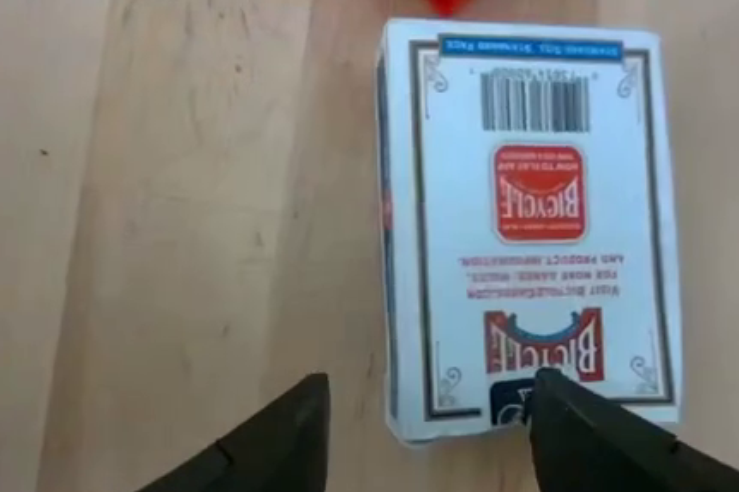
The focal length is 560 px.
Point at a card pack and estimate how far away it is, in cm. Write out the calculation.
Position in the image: (527, 225)
Edge pixels: (383, 231), (675, 221)
Span in the image = √((675 − 383)² + (231 − 221)²) = 292 px
Real span ≈ 6.8 cm
Depth = focal length × real span ÷ span in the image = 560 × 6.8 ÷ 292 = 13.0 cm
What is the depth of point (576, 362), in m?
0.122
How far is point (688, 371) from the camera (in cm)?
15.0
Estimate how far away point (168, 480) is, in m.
0.064
